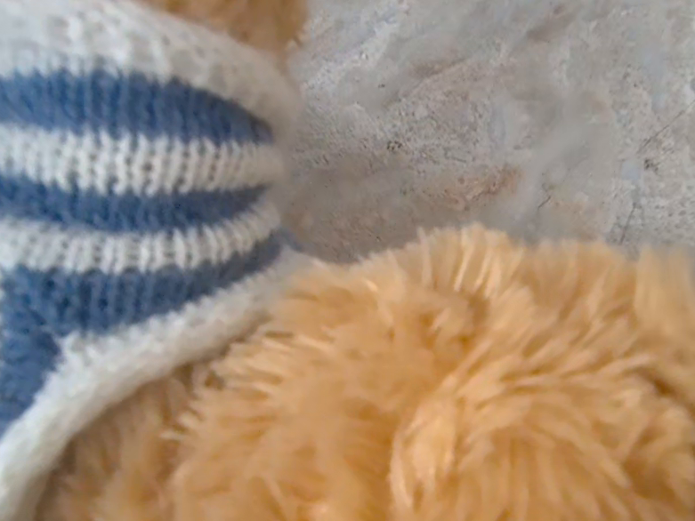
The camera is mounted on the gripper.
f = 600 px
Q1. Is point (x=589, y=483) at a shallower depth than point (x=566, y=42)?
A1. yes

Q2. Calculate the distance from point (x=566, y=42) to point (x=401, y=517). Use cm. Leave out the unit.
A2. 19.0

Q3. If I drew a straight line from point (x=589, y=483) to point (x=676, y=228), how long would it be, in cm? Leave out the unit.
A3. 12.6

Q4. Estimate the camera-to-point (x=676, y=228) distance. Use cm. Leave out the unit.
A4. 16.5

